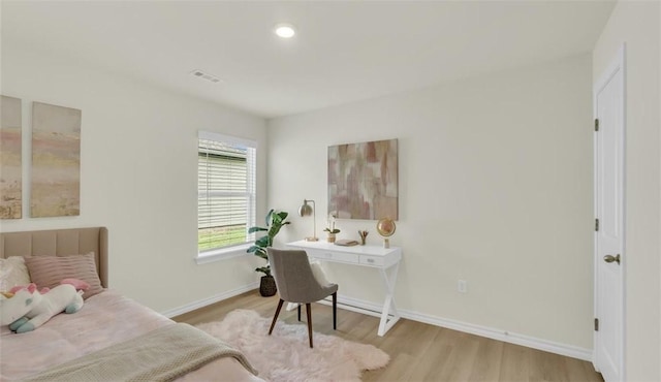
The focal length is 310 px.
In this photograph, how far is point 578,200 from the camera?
8.14 feet

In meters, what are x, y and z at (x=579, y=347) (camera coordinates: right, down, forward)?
(1.99, 1.25, 2.49)

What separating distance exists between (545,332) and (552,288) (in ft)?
1.26

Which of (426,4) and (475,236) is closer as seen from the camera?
(426,4)

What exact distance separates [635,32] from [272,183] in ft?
12.5

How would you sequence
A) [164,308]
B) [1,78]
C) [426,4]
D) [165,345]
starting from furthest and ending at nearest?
1. [164,308]
2. [1,78]
3. [426,4]
4. [165,345]

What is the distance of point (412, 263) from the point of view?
10.8 ft

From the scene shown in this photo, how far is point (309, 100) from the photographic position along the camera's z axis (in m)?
3.66

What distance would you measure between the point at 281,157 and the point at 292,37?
7.52 ft

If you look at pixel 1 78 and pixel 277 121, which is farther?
pixel 277 121

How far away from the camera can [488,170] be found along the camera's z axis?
2885 millimetres

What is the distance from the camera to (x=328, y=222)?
3.89 m

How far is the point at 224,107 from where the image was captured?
12.8 feet

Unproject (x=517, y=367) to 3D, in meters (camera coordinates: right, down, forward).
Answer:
(1.43, 1.34, 2.37)

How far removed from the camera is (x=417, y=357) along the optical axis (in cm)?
251

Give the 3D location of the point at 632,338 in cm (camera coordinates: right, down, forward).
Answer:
(153, 75, 158)

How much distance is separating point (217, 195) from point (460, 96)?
298cm

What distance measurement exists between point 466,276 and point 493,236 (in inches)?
18.0

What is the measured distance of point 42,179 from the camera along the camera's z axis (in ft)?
8.04

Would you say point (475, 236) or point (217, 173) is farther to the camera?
point (217, 173)

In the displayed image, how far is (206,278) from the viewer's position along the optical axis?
370 centimetres

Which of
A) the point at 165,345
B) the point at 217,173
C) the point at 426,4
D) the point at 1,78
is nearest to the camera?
the point at 165,345

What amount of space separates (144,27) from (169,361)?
205 centimetres
